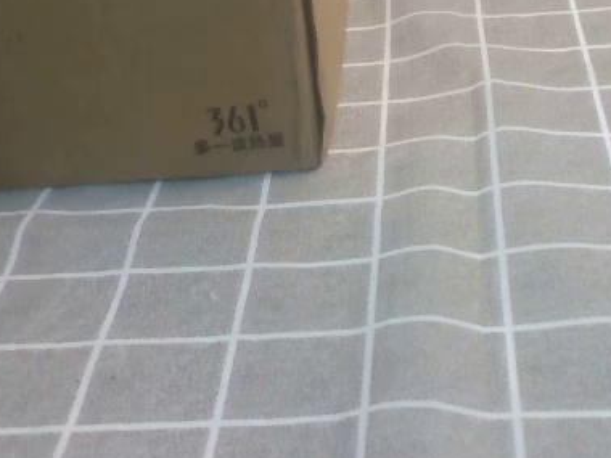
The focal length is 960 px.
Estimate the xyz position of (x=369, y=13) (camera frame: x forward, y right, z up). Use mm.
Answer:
(525, 34, 115)

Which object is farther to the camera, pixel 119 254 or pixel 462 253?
pixel 119 254

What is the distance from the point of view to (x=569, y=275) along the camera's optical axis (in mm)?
341

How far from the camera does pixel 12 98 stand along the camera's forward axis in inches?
15.85

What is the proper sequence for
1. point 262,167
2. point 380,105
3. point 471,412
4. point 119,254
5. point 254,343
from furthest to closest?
point 380,105 > point 262,167 > point 119,254 > point 254,343 > point 471,412

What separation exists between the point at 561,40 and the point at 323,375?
246 mm

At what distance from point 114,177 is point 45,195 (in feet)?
0.099

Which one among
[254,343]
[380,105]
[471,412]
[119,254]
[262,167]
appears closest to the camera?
[471,412]

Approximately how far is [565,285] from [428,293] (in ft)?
0.158

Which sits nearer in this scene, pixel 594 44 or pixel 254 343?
pixel 254 343

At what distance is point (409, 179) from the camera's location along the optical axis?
399 mm

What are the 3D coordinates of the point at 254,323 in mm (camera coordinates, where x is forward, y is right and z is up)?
(342, -18, -34)

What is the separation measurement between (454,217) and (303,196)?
0.212ft

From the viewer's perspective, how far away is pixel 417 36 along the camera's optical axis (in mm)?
499

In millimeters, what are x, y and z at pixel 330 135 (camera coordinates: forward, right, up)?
(427, 11, 41)

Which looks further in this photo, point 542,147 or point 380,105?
point 380,105

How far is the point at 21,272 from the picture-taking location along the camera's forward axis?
382 millimetres

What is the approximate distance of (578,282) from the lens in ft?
1.108

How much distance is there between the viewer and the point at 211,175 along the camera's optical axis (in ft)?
1.376

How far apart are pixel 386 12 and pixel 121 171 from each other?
0.184 meters

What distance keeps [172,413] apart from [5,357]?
0.072 m

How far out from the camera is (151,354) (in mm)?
335

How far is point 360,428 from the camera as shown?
295 millimetres
